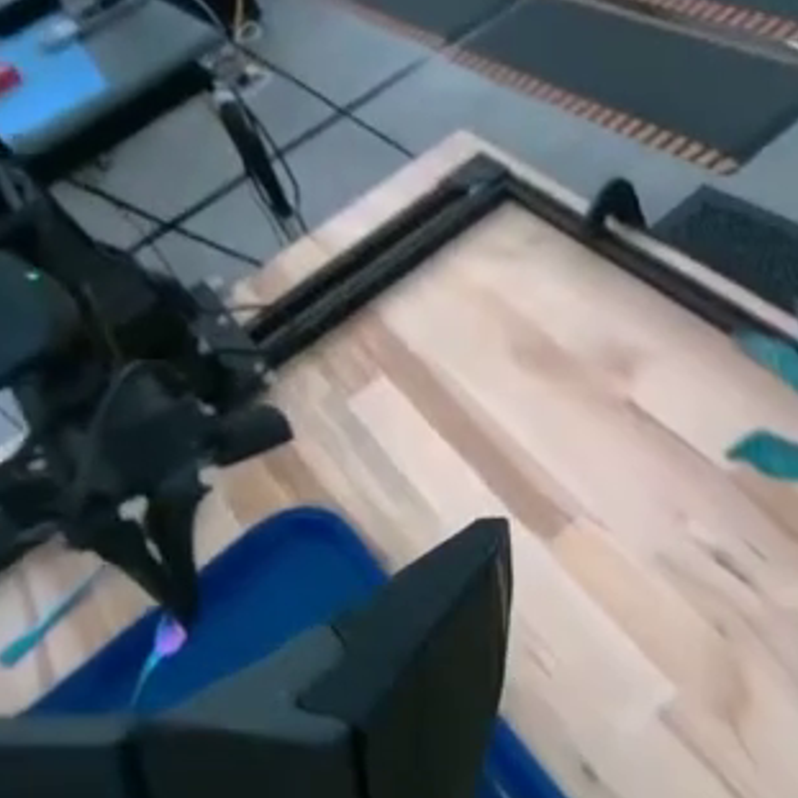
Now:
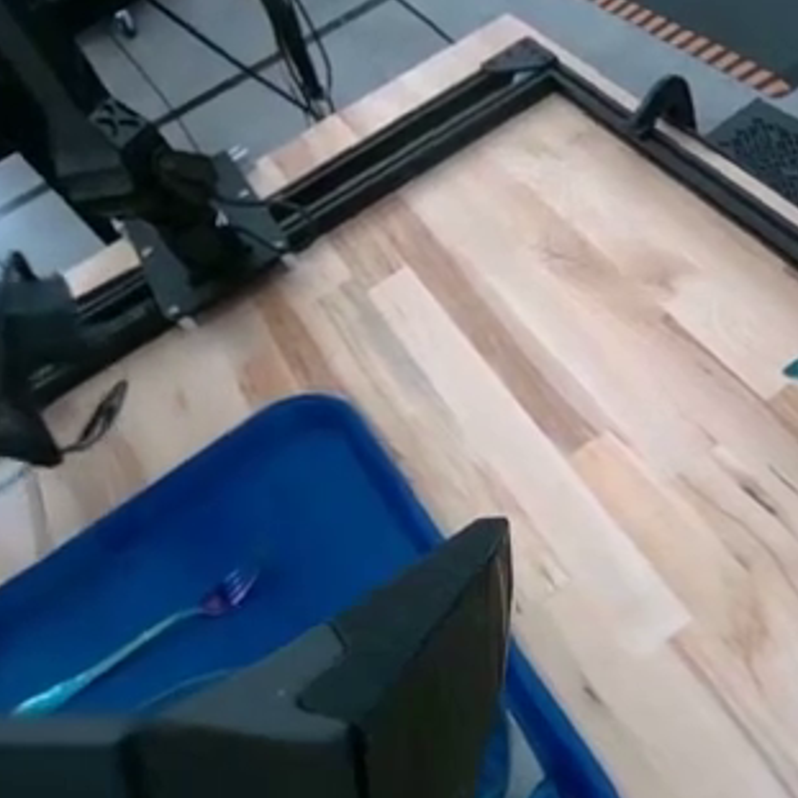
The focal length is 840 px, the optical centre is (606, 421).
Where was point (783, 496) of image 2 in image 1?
[752, 563]
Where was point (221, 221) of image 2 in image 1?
[204, 349]
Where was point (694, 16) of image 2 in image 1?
[642, 105]
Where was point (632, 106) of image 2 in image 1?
[582, 209]
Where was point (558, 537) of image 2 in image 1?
[544, 624]
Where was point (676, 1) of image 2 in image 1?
[624, 93]
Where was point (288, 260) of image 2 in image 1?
[269, 380]
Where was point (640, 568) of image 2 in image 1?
[624, 645]
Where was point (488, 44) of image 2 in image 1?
[444, 160]
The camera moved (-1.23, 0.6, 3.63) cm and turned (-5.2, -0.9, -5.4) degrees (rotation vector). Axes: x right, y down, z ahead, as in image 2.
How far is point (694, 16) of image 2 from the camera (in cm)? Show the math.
In image 1: (642, 105)
Lens distortion: small
With the camera's turn undone = (642, 105) rotated by (5.2, 0.9, 5.4) degrees = (691, 20)
Parallax in y = 20 - 16 = 4 px, too small to triangulate
Depth ≈ 261.1 cm
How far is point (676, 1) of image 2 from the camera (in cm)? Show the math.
In image 1: (624, 93)
Lens distortion: small
With the camera's turn undone = (624, 93) rotated by (5.2, 0.9, 5.4) degrees = (674, 5)
Parallax in y = 5 - 1 = 4 px, too small to triangulate
Depth ≈ 268.6 cm
